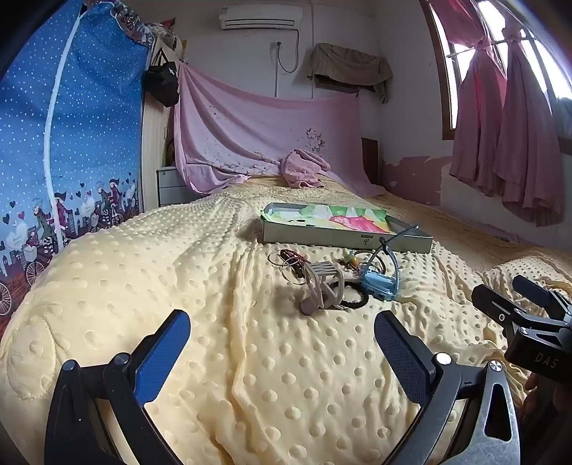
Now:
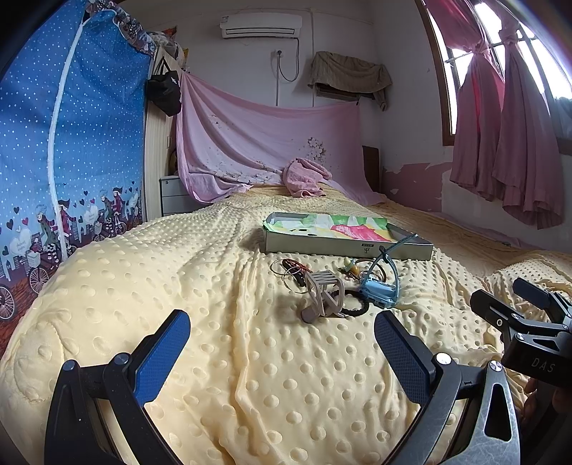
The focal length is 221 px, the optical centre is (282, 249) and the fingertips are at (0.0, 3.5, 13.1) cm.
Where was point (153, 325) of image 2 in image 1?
[148, 318]
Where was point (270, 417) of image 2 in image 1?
[268, 412]
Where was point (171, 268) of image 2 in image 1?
[167, 258]
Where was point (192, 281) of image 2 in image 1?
[188, 272]
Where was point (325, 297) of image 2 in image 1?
[324, 288]
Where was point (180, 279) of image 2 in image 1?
[176, 270]
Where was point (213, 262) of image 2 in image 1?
[210, 252]
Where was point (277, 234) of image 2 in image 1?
[275, 225]
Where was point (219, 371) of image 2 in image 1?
[216, 364]
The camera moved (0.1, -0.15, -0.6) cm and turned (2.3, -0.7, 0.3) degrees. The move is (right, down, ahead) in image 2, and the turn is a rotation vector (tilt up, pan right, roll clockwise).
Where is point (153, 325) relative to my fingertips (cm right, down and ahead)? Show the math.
In image 1: (148, 318)
Lens distortion: too large to triangulate
Estimated depth ≈ 13.8 cm
Right of the camera ≈ -9.7 cm
Down from the camera ≈ 5.7 cm
From the fingertips = (right, down, depth) - fingertips = (-9.7, 5.7, 13.8) - (0.0, 3.5, 13.1) = (-9.7, 2.2, 0.7) cm
Between the fingers? no
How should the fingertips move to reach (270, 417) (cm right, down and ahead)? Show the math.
In image 1: (268, 412)
Lens distortion: too large to triangulate
Estimated depth ≈ 12.3 cm
Right of the camera ≈ -0.8 cm
Down from the camera ≈ 11.9 cm
From the fingertips = (right, down, depth) - fingertips = (-0.8, 11.9, 12.3) - (0.0, 3.5, 13.1) = (-0.8, 8.4, -0.8) cm
Between the fingers? no
